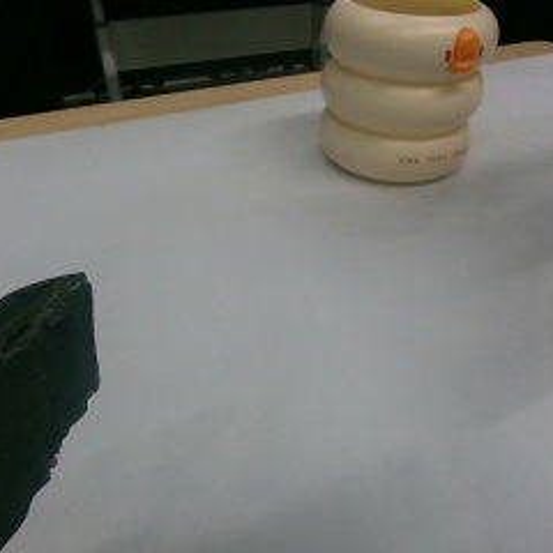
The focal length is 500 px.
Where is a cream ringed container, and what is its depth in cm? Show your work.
Location: (406, 88)
Edges: (323, 92), (482, 92)
Apparent span = 482 - 323 = 159 px
Real span: about 9.5 cm
Depth = focal length * real span / apparent span = 500 * 9.5 / 159 = 29.9 cm
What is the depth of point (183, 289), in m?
0.24
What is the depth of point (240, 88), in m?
0.51
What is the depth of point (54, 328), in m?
0.07
